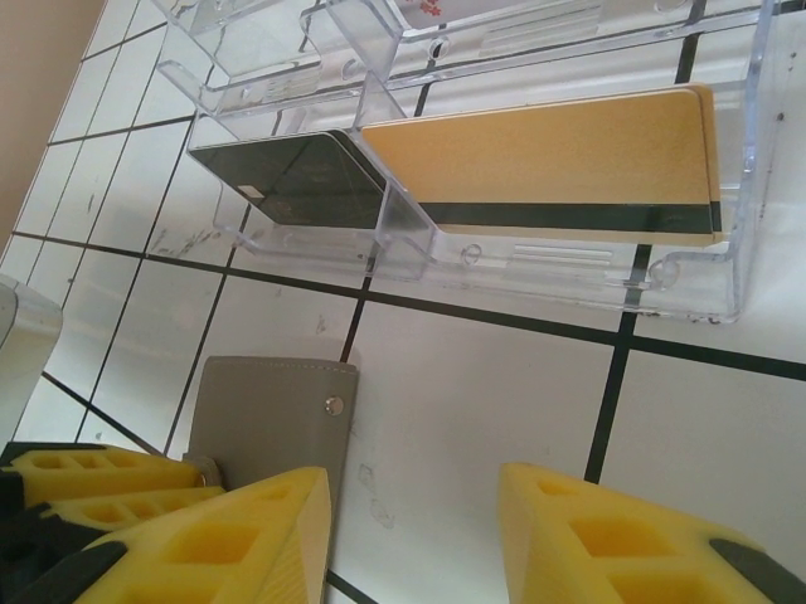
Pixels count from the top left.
Question: Would the lens need a longer focus distance for the gold card at [554, 156] than for the dark card at [291, 176]?
A: no
B: yes
Answer: A

Question: Measuring horizontal pixel position from the image's left edge, is the dark card at [291, 176] nearer to that edge than the gold card at [554, 156]?
A: yes
B: no
Answer: A

Question: Suppose this picture is shown in a mirrored, selfie-style preview. Does the dark card at [291, 176] appear on the right or left side of the gold card at [554, 156]?
A: left
B: right
Answer: B

